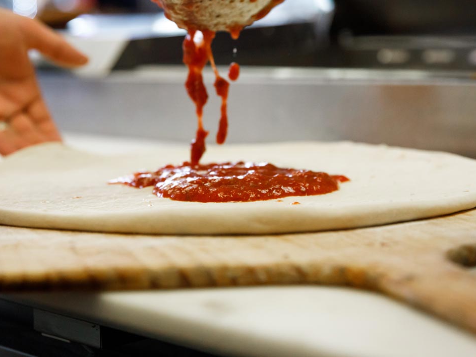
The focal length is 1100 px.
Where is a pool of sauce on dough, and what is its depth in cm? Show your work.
Pixel: (232, 182)
Opposite edges: (110, 182), (346, 180)
Span in the image = √((346 - 110)² + (182 - 180)²) = 236 px
Actual span ≈ 12.7 cm
Distance from the camera = focal length × actual span / span in the image = 1100 × 12.7 / 236 = 59.2 cm
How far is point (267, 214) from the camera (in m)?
0.512
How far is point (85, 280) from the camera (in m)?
0.467
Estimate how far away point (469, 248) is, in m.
0.488
